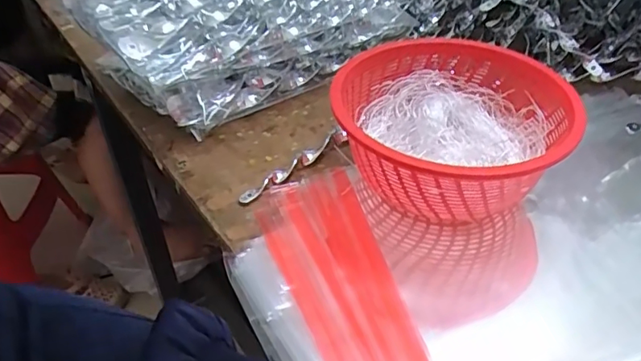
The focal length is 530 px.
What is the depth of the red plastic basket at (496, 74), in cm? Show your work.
Edge pixels: (334, 117), (587, 117)
Real span ≈ 19.9 cm
Apparent span = 587 − 334 = 253 px
Depth = focal length × real span ÷ apparent span = 530 × 19.9 ÷ 253 = 41.7 cm
